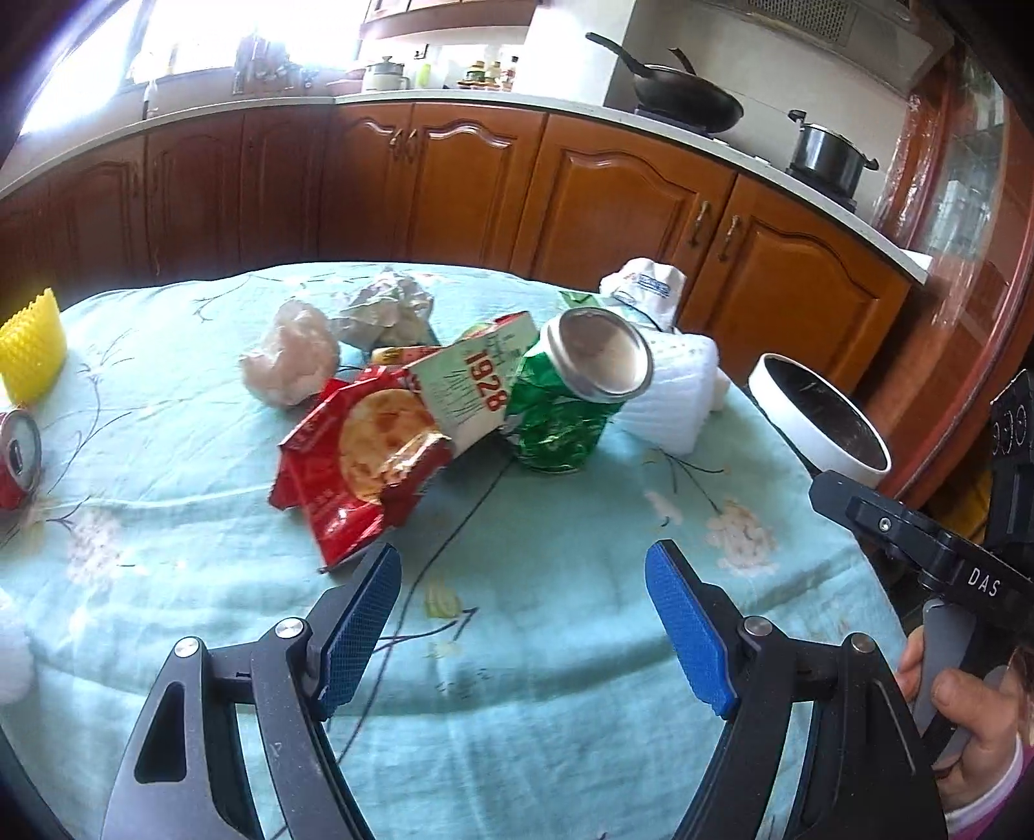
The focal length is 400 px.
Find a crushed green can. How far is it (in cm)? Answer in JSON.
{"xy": [569, 395], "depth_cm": 19.4}
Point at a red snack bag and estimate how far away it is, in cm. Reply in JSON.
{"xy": [362, 459], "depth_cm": 17.3}
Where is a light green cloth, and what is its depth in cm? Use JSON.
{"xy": [517, 647], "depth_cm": 15.7}
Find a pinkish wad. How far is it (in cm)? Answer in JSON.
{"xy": [291, 356], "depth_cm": 21.3}
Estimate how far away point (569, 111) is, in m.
0.692
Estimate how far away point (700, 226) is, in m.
0.709
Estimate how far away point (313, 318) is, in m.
0.220
